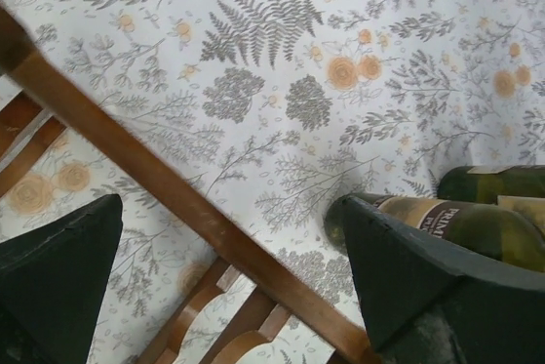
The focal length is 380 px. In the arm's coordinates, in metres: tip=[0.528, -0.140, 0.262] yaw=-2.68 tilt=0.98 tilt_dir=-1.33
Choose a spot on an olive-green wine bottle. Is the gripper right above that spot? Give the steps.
Olive-green wine bottle: pixel (496, 232)
Going straight down, the gripper lands at: (156, 191)
Offset right in the picture ≈ 0.210 m
Offset up in the picture ≈ -0.024 m
Picture right, in the arm's axes = (cos(yaw), sin(yaw)) = (cos(-2.68), sin(-2.68)) = (-0.895, -0.445)
Picture up, in the arm's axes = (-sin(yaw), cos(yaw)) = (0.445, -0.895)
Move = offset right × picture right + offset up × picture up = 0.210 × (-0.895, -0.445) + (-0.024) × (0.445, -0.895) = (-0.199, -0.072) m
New position = tip + move = (0.528, -0.140) + (-0.199, -0.072) = (0.329, -0.212) m
Distance to move = √((-0.199)² + (-0.072)²) = 0.212 m
Lined up (within 0.02 m)? 0.212 ≥ 0.02, so no
